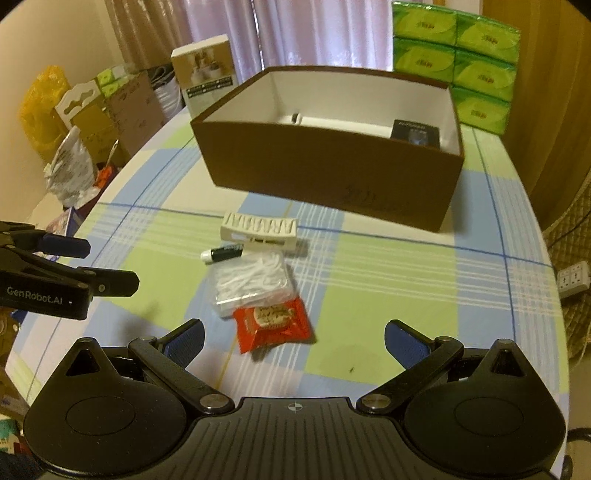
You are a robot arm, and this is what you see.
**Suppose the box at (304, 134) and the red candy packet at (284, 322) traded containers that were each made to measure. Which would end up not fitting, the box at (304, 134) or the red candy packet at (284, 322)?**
the box

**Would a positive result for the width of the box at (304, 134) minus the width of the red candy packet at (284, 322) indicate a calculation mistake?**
no

